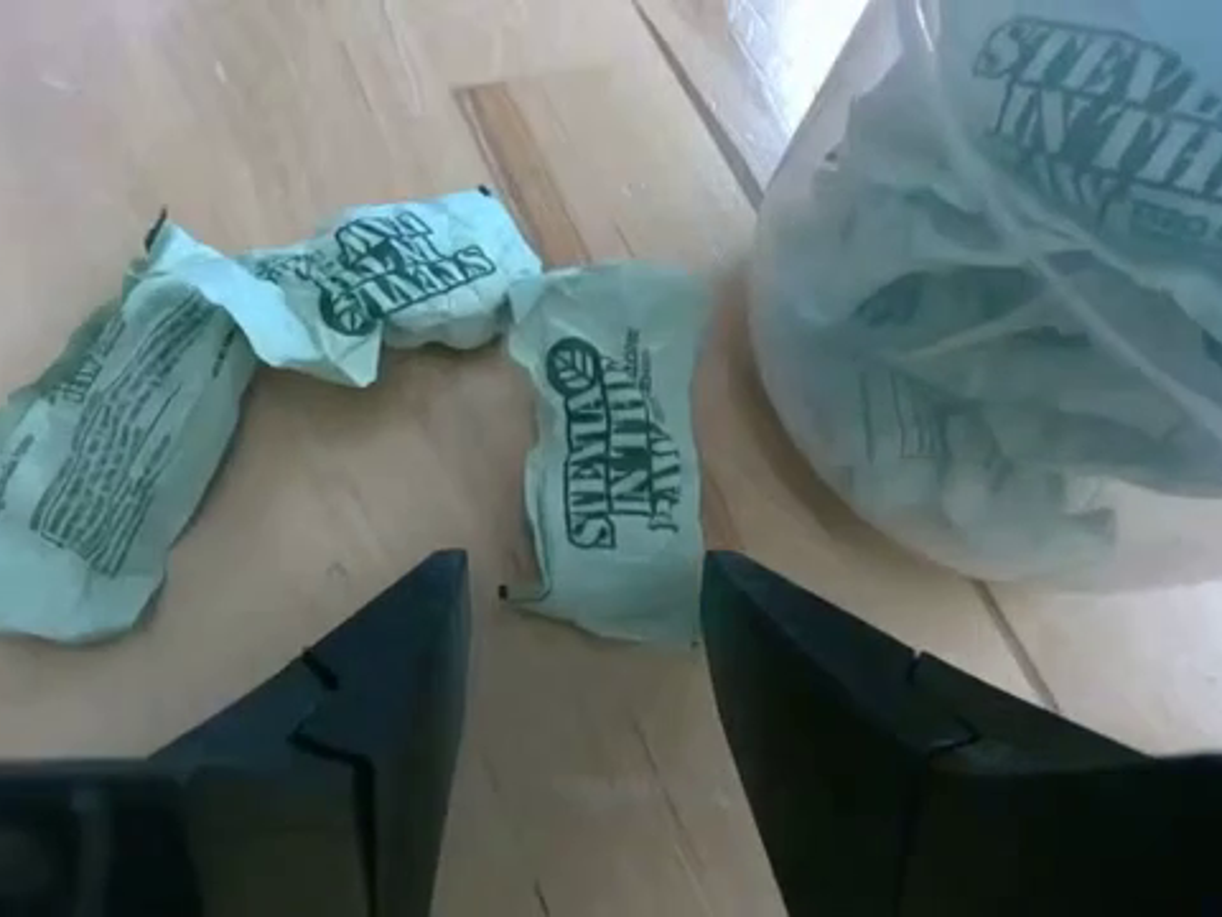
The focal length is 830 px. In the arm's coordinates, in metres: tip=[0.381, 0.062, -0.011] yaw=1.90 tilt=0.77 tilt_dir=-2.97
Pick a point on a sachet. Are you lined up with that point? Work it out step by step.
Sachet: at (619, 447)
Where the gripper would land if it went straight down: (607, 594)
Offset right in the image ≈ 0.003 m
Offset up in the image ≈ 0.020 m
Image right, in the arm's axes = (cos(yaw), sin(yaw)) = (cos(1.90), sin(1.90)) = (-0.323, 0.946)
Image up, in the arm's axes = (-sin(yaw), cos(yaw)) = (-0.946, -0.323)
Move = offset right × image right + offset up × image up = 0.003 × (-0.323, 0.946) + 0.020 × (-0.946, -0.323) = (-0.020, -0.004) m
Goal = tip + move = (0.381, 0.062) + (-0.020, -0.004) = (0.361, 0.058) m
Distance to move = √((-0.020)² + (-0.004)²) = 0.02040 m
Lined up (within 0.02 m)? 0.02040 ≥ 0.02, so no
